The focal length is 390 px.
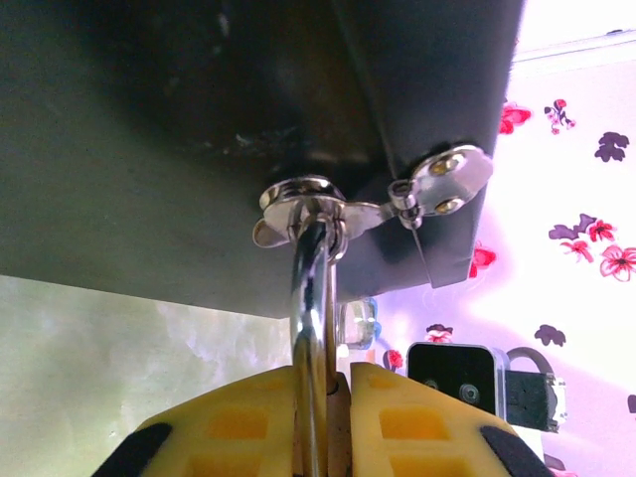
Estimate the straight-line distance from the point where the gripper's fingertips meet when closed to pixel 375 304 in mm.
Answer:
462

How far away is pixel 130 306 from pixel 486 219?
0.649 metres

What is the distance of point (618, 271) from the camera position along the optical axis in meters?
0.598

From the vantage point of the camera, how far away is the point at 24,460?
0.354 feet

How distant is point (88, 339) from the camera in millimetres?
129

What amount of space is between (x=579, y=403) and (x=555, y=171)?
372mm

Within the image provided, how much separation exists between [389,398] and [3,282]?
10.5 cm

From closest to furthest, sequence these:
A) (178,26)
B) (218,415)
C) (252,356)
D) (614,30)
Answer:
(178,26) < (218,415) < (252,356) < (614,30)

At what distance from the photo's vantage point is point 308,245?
0.213ft

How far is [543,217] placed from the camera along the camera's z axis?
0.653m

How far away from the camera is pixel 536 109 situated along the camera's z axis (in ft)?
2.315

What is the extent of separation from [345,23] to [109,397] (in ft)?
0.470

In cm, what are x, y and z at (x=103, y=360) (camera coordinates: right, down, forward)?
(-7.4, 4.2, 13.4)

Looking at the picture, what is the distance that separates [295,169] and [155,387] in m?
0.130

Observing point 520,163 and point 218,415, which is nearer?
point 218,415

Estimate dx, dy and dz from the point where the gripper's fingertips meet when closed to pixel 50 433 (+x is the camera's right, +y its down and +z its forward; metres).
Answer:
(-0.080, 0.028, 0.019)

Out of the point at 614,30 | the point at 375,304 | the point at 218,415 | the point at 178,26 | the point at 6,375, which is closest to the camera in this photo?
the point at 178,26

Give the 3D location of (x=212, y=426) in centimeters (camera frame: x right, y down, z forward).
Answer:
(-1.9, 3.4, 7.0)

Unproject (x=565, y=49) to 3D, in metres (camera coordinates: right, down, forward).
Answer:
(0.445, -0.339, 0.693)

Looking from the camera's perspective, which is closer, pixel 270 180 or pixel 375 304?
pixel 270 180

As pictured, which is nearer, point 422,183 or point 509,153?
point 422,183

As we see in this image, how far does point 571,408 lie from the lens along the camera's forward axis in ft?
1.855

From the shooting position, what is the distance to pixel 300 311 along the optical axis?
0.063m

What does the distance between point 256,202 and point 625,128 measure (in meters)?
0.800

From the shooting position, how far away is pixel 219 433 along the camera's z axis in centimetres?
7.0

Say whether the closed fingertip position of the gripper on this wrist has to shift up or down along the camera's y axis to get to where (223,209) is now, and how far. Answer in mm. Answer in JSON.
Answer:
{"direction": "up", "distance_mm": 36}

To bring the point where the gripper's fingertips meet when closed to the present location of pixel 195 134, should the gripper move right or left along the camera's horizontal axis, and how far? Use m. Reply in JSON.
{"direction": "left", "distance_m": 0.020}
